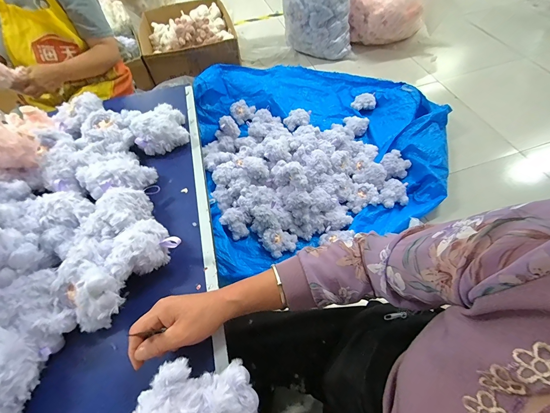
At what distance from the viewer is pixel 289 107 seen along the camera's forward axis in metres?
1.390

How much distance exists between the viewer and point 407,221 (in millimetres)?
954

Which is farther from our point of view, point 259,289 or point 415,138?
point 415,138

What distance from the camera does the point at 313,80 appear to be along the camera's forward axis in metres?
1.459

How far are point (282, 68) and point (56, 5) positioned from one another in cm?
94.8

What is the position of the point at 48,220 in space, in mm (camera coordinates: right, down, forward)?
(-380, 23, 444)

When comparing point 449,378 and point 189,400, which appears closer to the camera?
point 449,378

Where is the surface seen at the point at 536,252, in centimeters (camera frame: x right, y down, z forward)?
(17.8, 3.1, 17.9)

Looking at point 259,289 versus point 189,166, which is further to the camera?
point 189,166

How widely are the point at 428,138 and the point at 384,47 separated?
88.6 centimetres

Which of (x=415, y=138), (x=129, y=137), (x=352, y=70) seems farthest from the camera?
(x=352, y=70)

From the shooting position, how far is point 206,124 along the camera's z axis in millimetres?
1278

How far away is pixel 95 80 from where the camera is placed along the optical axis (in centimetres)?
94.1

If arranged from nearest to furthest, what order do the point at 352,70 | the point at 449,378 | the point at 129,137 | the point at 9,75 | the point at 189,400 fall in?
the point at 449,378 → the point at 189,400 → the point at 129,137 → the point at 9,75 → the point at 352,70

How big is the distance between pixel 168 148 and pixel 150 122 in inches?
2.43

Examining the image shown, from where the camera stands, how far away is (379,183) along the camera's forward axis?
1.089 m

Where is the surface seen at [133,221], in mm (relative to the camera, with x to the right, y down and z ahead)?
(-232, 25, 431)

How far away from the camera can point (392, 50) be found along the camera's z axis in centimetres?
168.0

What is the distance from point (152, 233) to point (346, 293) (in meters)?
0.314

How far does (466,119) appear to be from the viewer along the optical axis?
134.4 centimetres

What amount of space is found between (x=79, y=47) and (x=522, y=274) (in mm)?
1191

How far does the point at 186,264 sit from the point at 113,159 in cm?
25.8

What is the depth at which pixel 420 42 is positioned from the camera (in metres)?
1.679
